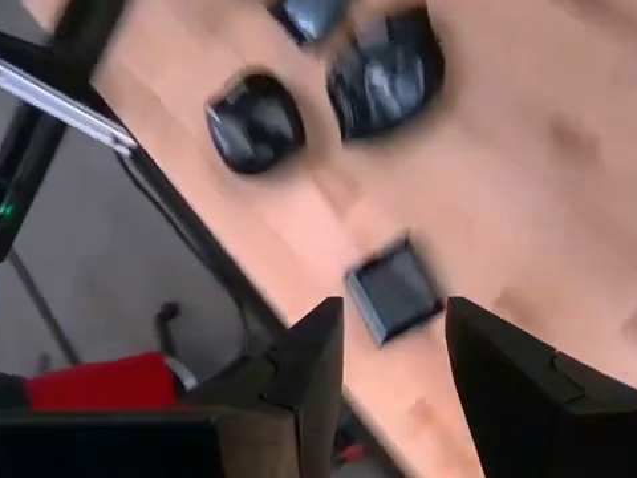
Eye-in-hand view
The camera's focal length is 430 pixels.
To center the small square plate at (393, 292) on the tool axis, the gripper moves 0.014 m right and 0.095 m down.
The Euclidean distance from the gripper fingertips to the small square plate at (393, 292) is 0.214 m.
